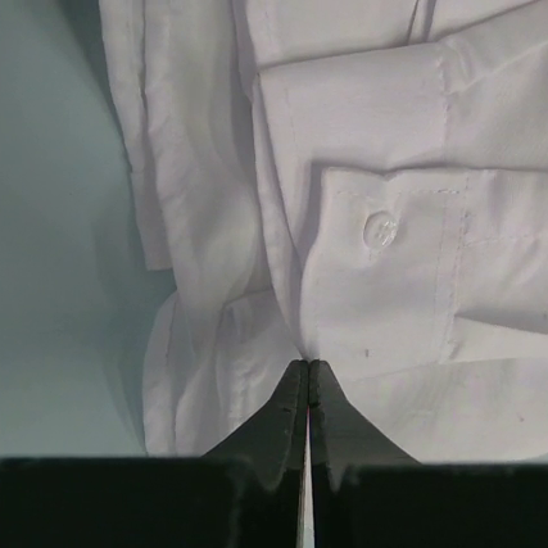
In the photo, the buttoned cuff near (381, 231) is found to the right of the gripper.
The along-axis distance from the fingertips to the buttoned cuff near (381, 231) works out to 1.2 inches.
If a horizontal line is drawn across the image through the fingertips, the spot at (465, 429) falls below it.
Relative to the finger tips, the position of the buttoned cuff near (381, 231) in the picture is higher.
